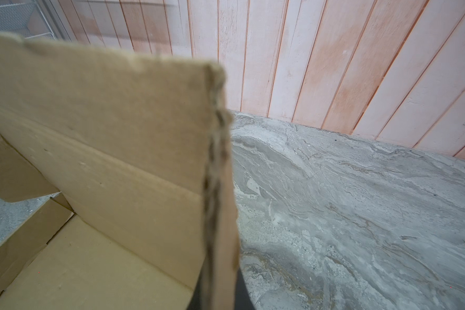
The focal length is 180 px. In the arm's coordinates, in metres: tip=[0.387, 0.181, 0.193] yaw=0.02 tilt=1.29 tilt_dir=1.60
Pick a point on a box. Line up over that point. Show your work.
Box: pixel (132, 102)
Where the gripper would land: (224, 308)
Gap right in the picture ~ -0.021 m
Gap up in the picture ~ 0.010 m
Picture right, in the arm's axes = (cos(yaw), sin(yaw)) = (cos(0.02), sin(0.02)) = (1.000, 0.020)
Picture up, in the arm's axes = (-sin(yaw), cos(yaw)) = (-0.020, 1.000)
Move = gap right * picture right + gap up * picture up = -0.021 * (1.000, 0.020) + 0.010 * (-0.020, 1.000) = (-0.021, 0.010) m
Goal = tip + move = (0.387, 0.181) + (-0.021, 0.010) = (0.366, 0.191) m
Length of the move = sqrt((-0.021)**2 + 0.010**2) = 0.023 m
Lined up to begin with (within 0.02 m)? 0.023 >= 0.02, so no
